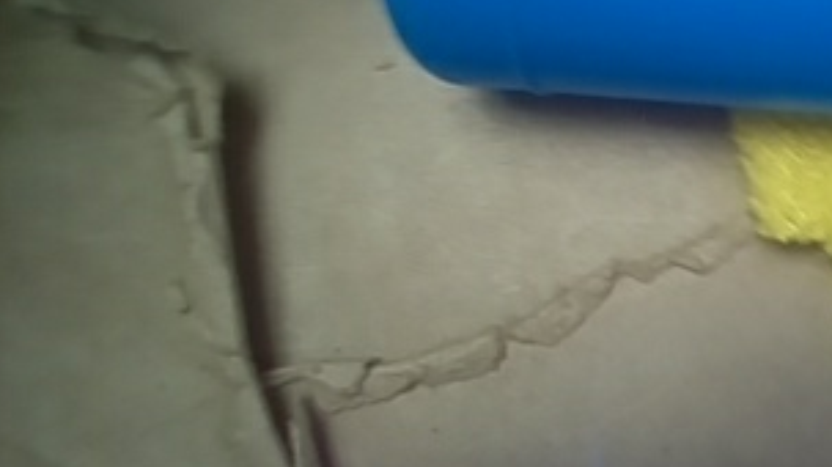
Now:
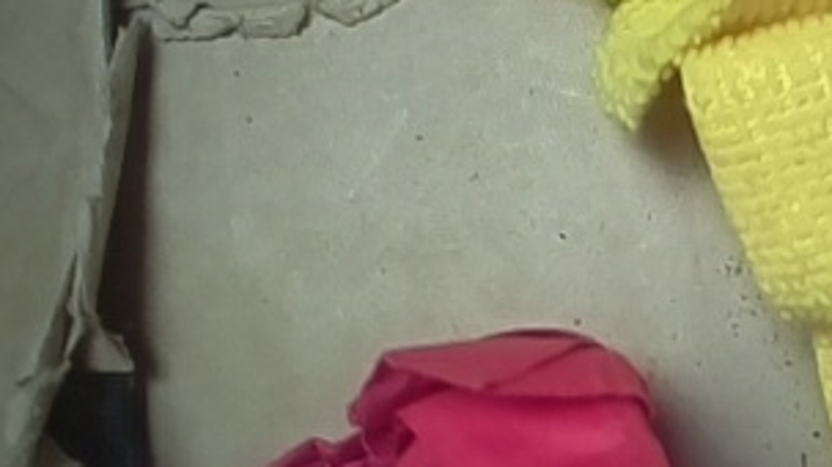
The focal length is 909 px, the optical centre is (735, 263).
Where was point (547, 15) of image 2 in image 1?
[772, 286]
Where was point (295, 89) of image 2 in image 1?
[512, 434]
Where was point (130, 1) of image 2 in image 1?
[278, 377]
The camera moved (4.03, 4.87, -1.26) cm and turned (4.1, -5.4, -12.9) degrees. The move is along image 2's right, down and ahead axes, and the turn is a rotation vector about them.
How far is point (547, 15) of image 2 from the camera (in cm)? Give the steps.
Match in image 1: (772, 286)
Lens distortion: small
Corrected for the turn = (772, 286) rotated by (-4.1, 5.4, 12.9) degrees = (845, 369)
Disparity in y = 369 - 15 = 354 px
Pixels from centre = 369 - 263 = 106 px
Depth = (focal length * move down - pixels from centre * move ahead) / disparity = (909 * 4.87 - 106 * (-1.26)) / 354 = (4426.83 - (-133.56)) / 354 = 4560.39 / 354 = 12.9 cm
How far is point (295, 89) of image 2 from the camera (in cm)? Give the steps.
Match in image 1: (512, 434)
Lens distortion: too large to triangulate
Depth by eye: about 12.7 cm
